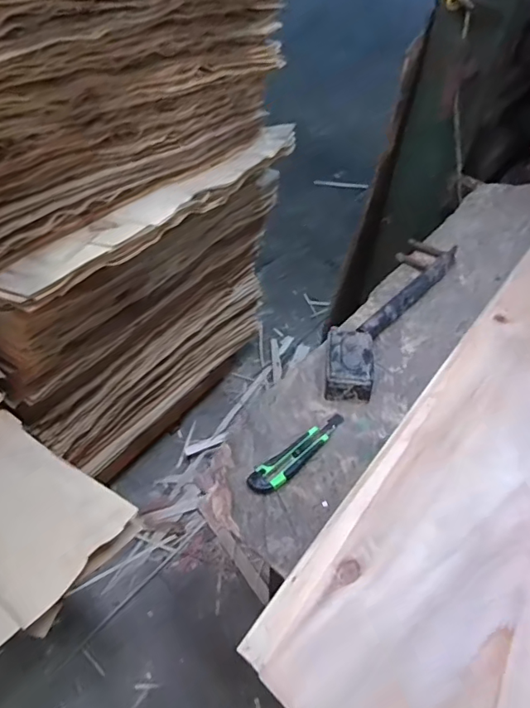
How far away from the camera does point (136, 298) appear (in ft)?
3.678

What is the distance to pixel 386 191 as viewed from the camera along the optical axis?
1.406 m

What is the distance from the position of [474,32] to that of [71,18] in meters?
0.781

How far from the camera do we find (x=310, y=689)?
1.824 feet

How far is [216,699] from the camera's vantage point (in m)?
1.165

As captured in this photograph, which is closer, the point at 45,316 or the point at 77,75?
the point at 77,75

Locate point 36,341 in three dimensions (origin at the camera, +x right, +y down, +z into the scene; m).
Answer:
(-0.415, -0.023, 0.909)

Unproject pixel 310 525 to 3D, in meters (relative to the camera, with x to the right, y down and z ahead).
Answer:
(0.062, 0.237, 0.693)

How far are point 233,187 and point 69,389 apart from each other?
57.7 centimetres

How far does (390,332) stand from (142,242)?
0.495 m

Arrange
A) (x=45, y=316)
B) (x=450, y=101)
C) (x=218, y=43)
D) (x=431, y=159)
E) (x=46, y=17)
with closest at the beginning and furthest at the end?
1. (x=46, y=17)
2. (x=45, y=316)
3. (x=218, y=43)
4. (x=450, y=101)
5. (x=431, y=159)

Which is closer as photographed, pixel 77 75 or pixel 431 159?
pixel 77 75

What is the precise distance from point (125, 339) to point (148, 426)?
14.97 inches

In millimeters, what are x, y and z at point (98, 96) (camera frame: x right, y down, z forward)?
(-278, -431, 841)

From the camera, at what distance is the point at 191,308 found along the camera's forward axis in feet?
4.760

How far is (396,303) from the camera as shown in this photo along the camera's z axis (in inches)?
36.31

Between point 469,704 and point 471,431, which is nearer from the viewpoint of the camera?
point 469,704

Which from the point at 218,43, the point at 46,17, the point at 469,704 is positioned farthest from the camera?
the point at 218,43

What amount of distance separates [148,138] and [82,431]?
704 mm

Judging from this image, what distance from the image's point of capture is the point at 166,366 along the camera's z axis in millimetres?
1452

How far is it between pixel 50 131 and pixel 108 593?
109.9 cm

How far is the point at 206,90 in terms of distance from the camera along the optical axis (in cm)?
102.4

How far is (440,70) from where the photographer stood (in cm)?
109.4
